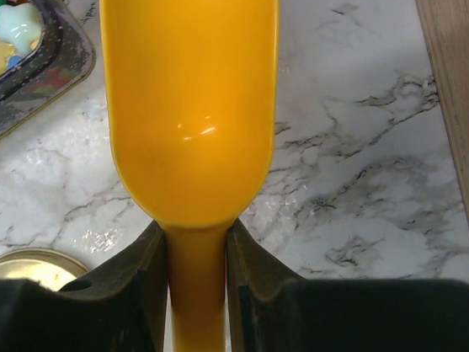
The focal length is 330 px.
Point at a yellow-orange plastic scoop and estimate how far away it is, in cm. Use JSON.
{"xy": [189, 40], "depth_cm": 10.4}
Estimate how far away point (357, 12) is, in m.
0.17
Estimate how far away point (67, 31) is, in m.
0.14
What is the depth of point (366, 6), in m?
0.17
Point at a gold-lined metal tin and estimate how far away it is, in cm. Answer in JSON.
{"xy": [45, 266], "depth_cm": 17.9}
